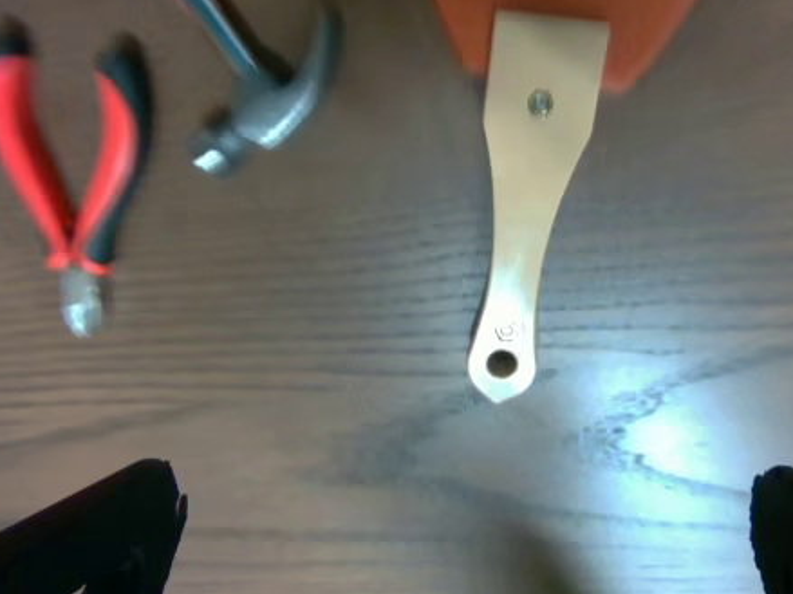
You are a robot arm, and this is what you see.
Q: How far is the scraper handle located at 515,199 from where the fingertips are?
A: 113 mm
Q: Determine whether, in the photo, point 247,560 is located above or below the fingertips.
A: below
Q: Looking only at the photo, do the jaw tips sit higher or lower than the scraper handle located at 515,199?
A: lower
